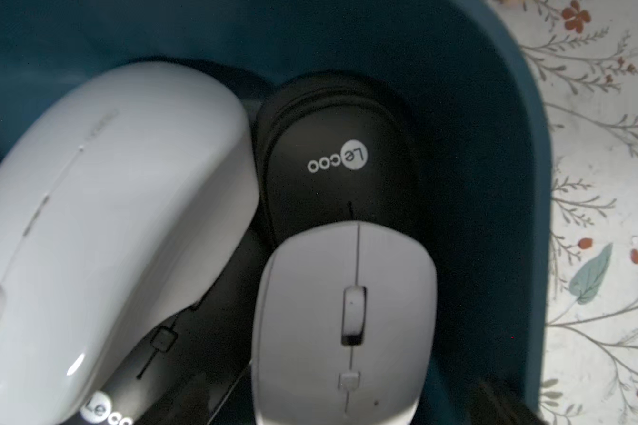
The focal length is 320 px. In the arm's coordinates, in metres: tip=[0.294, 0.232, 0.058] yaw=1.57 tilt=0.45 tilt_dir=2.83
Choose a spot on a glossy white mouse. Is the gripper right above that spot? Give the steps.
Glossy white mouse: pixel (88, 237)
Spot straight below the gripper: (345, 393)
Error right in the picture ≈ -0.065 m
Error up in the picture ≈ 0.044 m
Picture right, in the arm's axes = (cos(yaw), sin(yaw)) = (cos(1.57), sin(1.57)) = (0.001, 1.000)
Picture up, in the arm's axes = (-sin(yaw), cos(yaw)) = (-1.000, 0.001)
Move = error right · picture right + error up · picture up = -0.065 · (0.001, 1.000) + 0.044 · (-1.000, 0.001) = (-0.044, -0.065) m
Goal = tip + move = (0.294, 0.232) + (-0.044, -0.065) = (0.250, 0.167) m
Distance to move = √((-0.044)² + (-0.065)²) = 0.078 m
Lined up (within 0.02 m)? 0.078 ≥ 0.02, so no
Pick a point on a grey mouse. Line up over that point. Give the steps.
Grey mouse: pixel (345, 326)
Spot straight below the gripper: (345, 393)
Error right in the picture ≈ 0.000 m
Error up in the picture ≈ 0.019 m
Picture right, in the arm's axes = (cos(yaw), sin(yaw)) = (cos(1.57), sin(1.57)) = (0.001, 1.000)
Picture up, in the arm's axes = (-sin(yaw), cos(yaw)) = (-1.000, 0.001)
Move = error right · picture right + error up · picture up = 0.000 · (0.001, 1.000) + 0.019 · (-1.000, 0.001) = (-0.019, 0.000) m
Goal = tip + move = (0.294, 0.232) + (-0.019, 0.000) = (0.275, 0.232) m
Distance to move = √((-0.019)² + 0.000²) = 0.019 m
Lined up before moving (within 0.02 m)? 0.019 < 0.02, so yes
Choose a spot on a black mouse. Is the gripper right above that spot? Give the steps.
Black mouse: pixel (177, 361)
Spot straight below the gripper: (345, 393)
Error right in the picture ≈ -0.053 m
Error up in the picture ≈ 0.004 m
Picture right, in the arm's axes = (cos(yaw), sin(yaw)) = (cos(1.57), sin(1.57)) = (0.001, 1.000)
Picture up, in the arm's axes = (-sin(yaw), cos(yaw)) = (-1.000, 0.001)
Move = error right · picture right + error up · picture up = -0.053 · (0.001, 1.000) + 0.004 · (-1.000, 0.001) = (-0.004, -0.053) m
Goal = tip + move = (0.294, 0.232) + (-0.004, -0.053) = (0.290, 0.179) m
Distance to move = √((-0.004)² + (-0.053)²) = 0.053 m
Lined up (within 0.02 m)? 0.053 ≥ 0.02, so no
